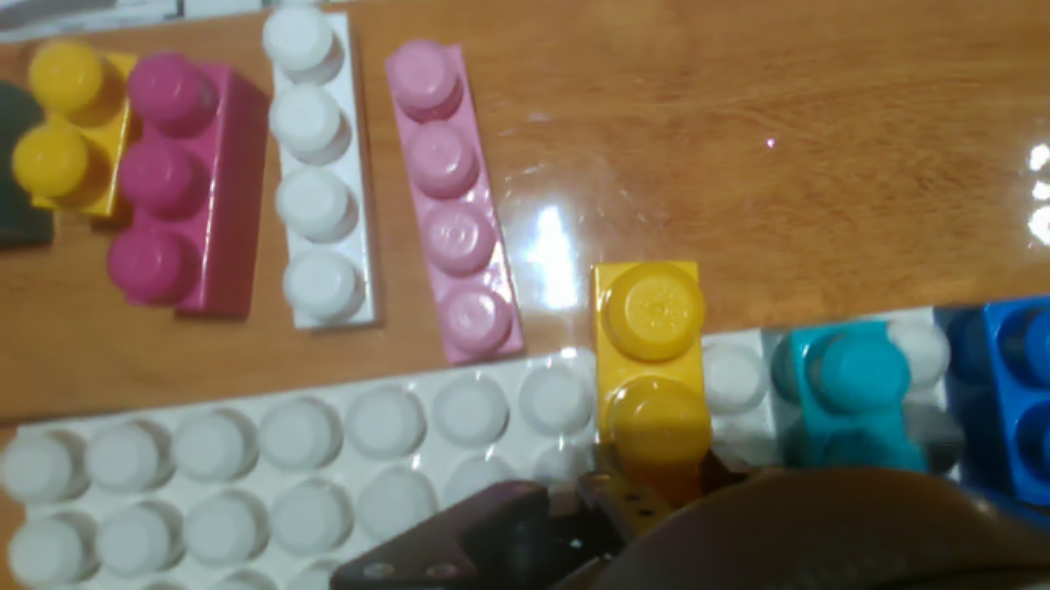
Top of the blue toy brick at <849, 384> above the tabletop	7.5cm
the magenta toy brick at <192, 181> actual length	8.9cm
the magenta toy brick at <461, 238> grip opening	3.0cm
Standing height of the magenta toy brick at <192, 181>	5.7cm
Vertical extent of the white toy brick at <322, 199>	3.9cm
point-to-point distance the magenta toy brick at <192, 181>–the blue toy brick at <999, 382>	28.1cm
